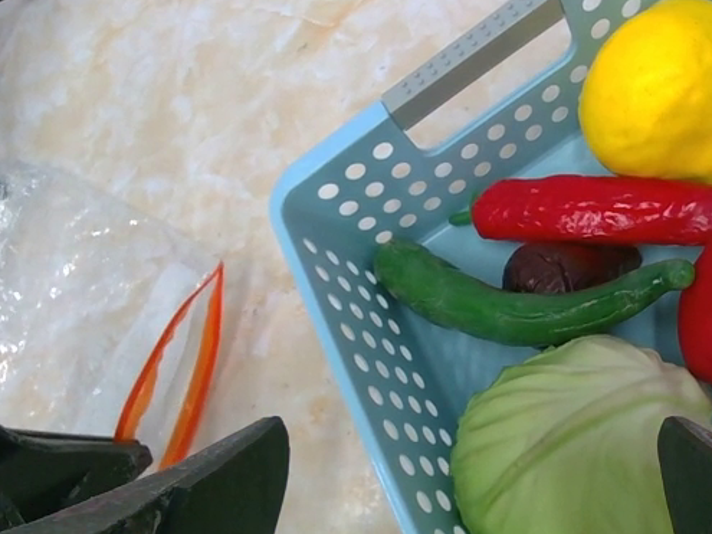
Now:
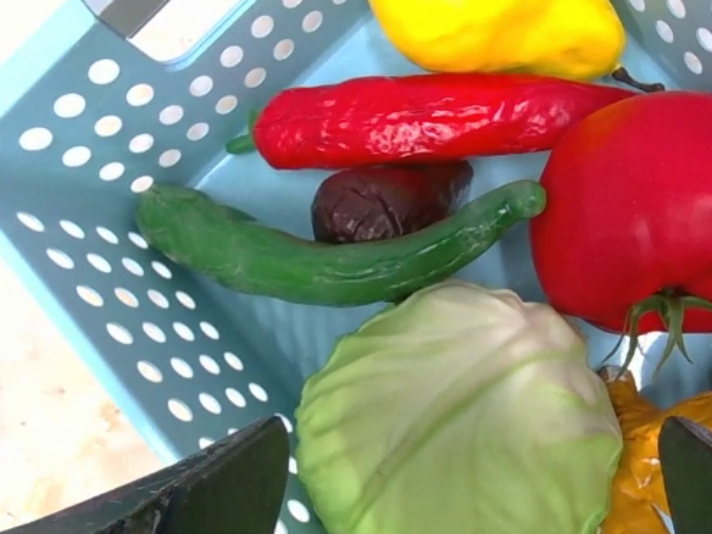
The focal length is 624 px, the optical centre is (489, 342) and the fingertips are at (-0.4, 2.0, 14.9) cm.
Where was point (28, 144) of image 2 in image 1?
[322, 194]
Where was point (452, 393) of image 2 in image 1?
[587, 411]
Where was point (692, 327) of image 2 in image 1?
out of view
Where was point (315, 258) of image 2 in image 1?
[500, 300]
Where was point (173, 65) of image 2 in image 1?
[428, 152]
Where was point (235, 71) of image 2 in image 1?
[469, 162]
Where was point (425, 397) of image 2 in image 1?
[565, 411]
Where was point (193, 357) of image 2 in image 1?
[391, 366]
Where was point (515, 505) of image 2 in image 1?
[622, 517]
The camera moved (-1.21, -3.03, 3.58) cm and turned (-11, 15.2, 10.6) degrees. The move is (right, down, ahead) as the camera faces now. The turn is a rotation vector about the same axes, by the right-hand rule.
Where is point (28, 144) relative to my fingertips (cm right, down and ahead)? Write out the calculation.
Match in image 1: (322, 194)
Lens distortion: small
Without the rotation = (322, 194) rotated by (11, -15.2, -10.6) degrees = (64, 89)
Disparity in y = 89 - 144 = -55 px
Pixels from centre = 89 - 342 = -253 px
Depth = (focal length × move down - pixels from centre × move ahead) / disparity = (624 × (-3.03) - (-253) × 3.58) / (-55) = (-1890.72 - (-905.74)) / (-55) = -984.98 / (-55) = 17.9 cm
Right of the camera ≈ -13.5 cm
Down from the camera ≈ -5.8 cm
From the fingertips = (right, down, depth) - fingertips = (-13.5, -5.8, 17.9) - (-0.4, 2.0, 14.9) = (-13.1, -7.8, 3.0) cm
Between the fingers? no
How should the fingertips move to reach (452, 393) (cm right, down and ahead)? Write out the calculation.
Match in image 1: (587, 411)
Lens distortion: small
Without the rotation = (587, 411) rotated by (11, -15.2, -10.6) degrees = (421, 287)
Disparity in y = 287 - 393 = -106 px
Pixels from centre = 287 - 342 = -55 px
Depth = (focal length × move down - pixels from centre × move ahead) / disparity = (624 × (-3.03) - (-55) × 3.58) / (-106) = (-1890.72 - (-196.9)) / (-106) = -1693.82 / (-106) = 16.0 cm
Right of the camera = (x - centre x) × depth / focal length = (452 - 489) × 16.0 / 624 = -0.9 cm
Down from the camera = (y - centre y) × depth / focal length = (393 - 342) × 16.0 / 624 = 1.3 cm
From the fingertips = (right, down, depth) - fingertips = (-0.9, 1.3, 16.0) - (-0.4, 2.0, 14.9) = (-0.5, -0.7, 1.1) cm
Between the fingers? maybe
